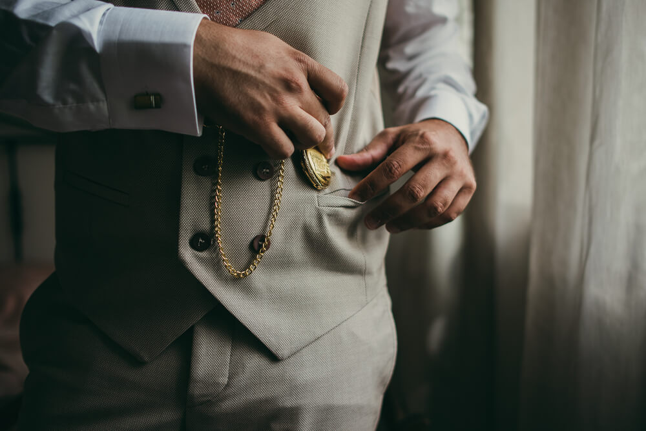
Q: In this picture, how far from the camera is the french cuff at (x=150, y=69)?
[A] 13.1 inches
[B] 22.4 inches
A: A
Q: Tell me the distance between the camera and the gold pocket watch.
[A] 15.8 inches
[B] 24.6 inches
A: A
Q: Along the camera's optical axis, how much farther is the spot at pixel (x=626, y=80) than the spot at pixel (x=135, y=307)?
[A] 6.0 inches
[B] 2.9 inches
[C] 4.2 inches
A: C
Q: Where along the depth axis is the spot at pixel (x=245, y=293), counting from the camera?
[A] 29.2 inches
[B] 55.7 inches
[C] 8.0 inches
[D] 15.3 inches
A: D
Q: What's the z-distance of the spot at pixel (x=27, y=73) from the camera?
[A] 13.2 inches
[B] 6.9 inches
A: A
